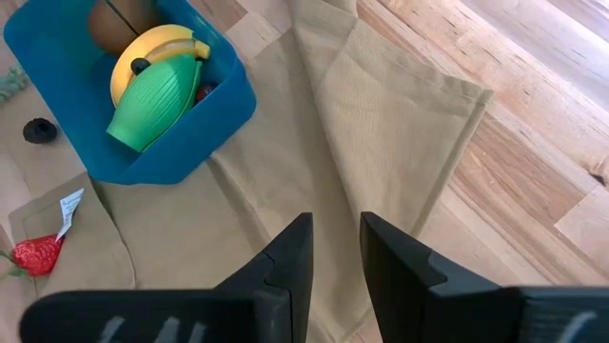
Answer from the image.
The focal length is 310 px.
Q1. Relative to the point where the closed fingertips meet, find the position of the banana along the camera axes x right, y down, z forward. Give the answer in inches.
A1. (-5.2, -5.1, 6.0)

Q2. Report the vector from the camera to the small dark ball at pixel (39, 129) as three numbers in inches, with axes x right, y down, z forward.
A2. (-9.9, -1.6, 11.2)

